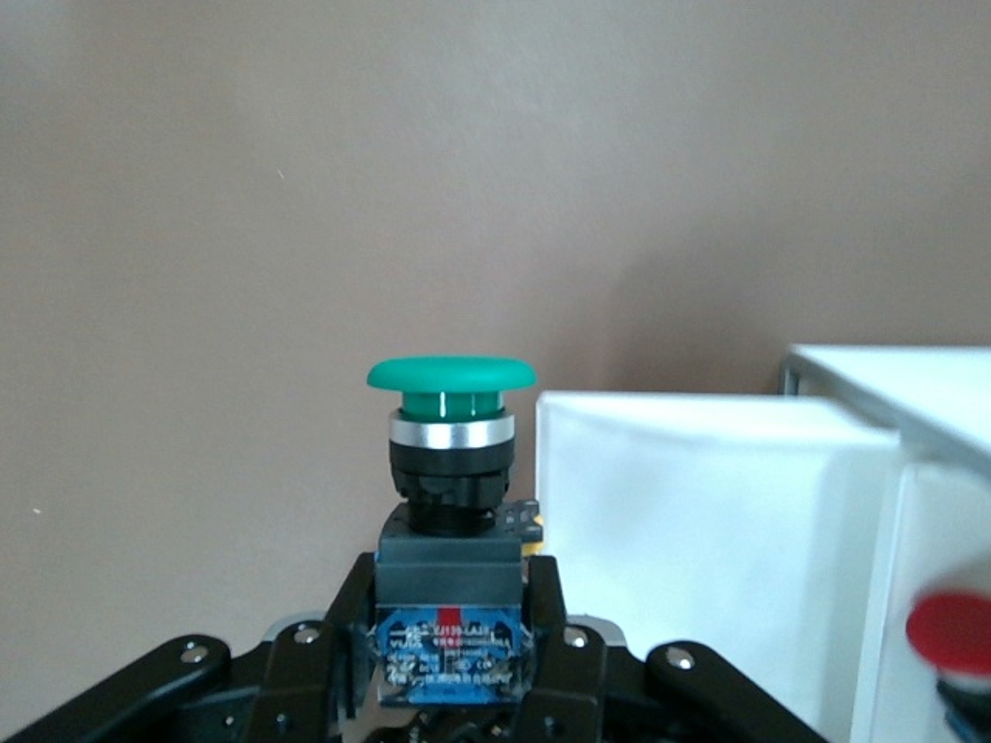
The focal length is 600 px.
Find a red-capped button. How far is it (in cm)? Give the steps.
Pixel: (948, 627)
Endpoints: (948, 592), (948, 672)
Size in the image = 672 − 592 = 80 px
Physical size ≈ 3.9 cm
Depth = focal length × physical size / size in the image = 600 × 3.9 / 80 = 29.2 cm
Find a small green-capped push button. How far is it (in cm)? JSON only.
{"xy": [445, 387], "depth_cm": 13.5}
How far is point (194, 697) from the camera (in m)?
0.10
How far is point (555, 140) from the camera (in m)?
0.35
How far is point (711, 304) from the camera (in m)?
0.37
